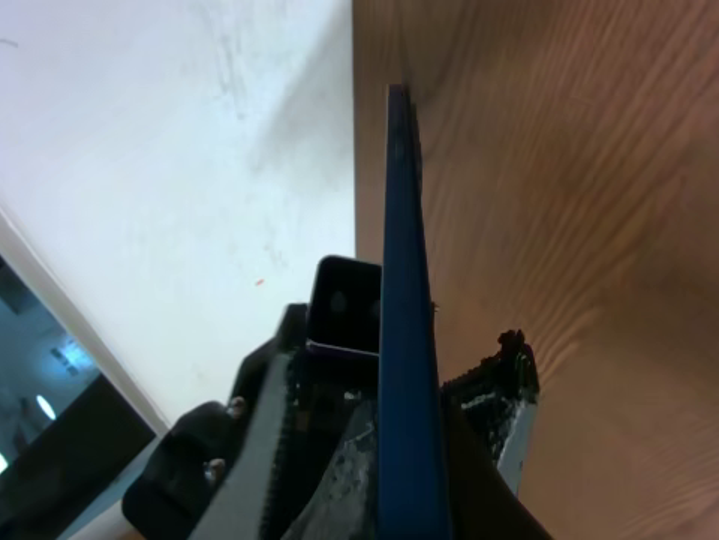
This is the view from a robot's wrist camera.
Estimate the distance from the camera to the spot at <192, 80>. (Unit: centimeters) Format: JSON
Answer: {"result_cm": 43.0}
Tell me the distance between the spot at <192, 80> and the spot at <499, 102>. (Unit: centimeters) Format: JSON
Answer: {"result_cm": 26.6}
Identify the one closer to the camera: the spot at <713, 351> or the spot at <531, 390>. Format: JSON
Answer: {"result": "spot at <531, 390>"}
Determine the distance from the spot at <713, 351> to the spot at <176, 273>. (Unit: centimeters) Format: JSON
Answer: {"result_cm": 52.8}
Which has the larger depth value, the spot at <499, 102> or the spot at <176, 273>? Format: JSON
Answer: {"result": "spot at <176, 273>"}
What is the direct line distance between the spot at <531, 390> and the spot at <550, 125>? (Unit: centimeters) Format: JSON
Answer: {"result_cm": 31.7}
Which of these is closer to the viewer: the spot at <391, 300> or the spot at <550, 125>? Format: JSON
Answer: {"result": "spot at <391, 300>"}
